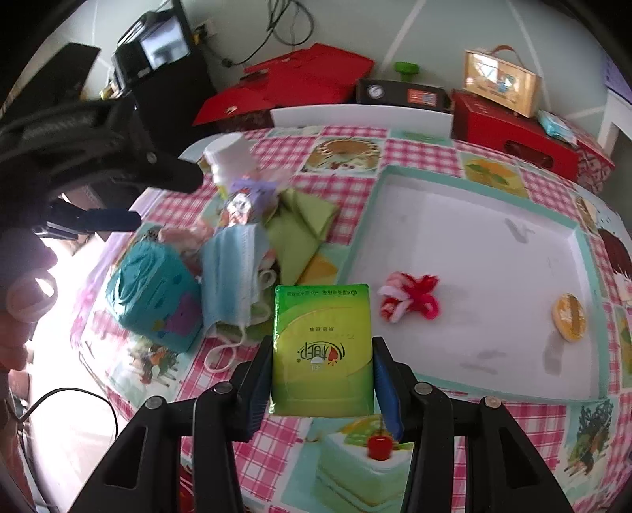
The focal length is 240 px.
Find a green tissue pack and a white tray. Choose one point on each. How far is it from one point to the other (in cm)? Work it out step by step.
Green tissue pack: at (322, 347), depth ~ 10.1 cm
White tray: at (493, 252), depth ~ 20.7 cm
Gap across the image ~ 19.0 cm
Depth gap = 20.7 - 10.1 = 10.6 cm
Straight-line distance = sqrt(gap across the image**2 + depth gap**2) = sqrt(19.0**2 + 10.6**2) = 21.8 cm
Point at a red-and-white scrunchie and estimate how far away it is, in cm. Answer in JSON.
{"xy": [410, 302], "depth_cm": 17.7}
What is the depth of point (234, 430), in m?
0.060
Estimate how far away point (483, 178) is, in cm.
27.5
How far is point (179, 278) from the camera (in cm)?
17.7
